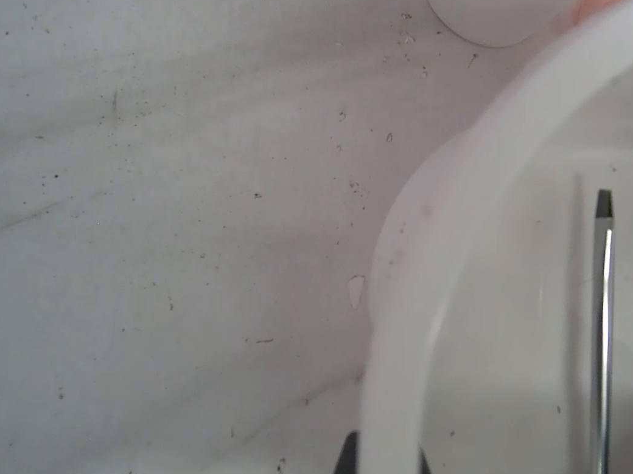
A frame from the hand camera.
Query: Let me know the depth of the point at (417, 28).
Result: 0.183 m.
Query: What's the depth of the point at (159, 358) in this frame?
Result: 0.153 m.
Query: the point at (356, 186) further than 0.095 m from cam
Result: Yes.
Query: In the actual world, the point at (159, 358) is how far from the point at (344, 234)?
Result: 0.076 m.
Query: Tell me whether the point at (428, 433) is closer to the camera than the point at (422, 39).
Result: Yes.
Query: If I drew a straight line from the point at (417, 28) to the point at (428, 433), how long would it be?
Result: 0.160 m.
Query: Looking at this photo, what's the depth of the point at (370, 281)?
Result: 0.162 m.
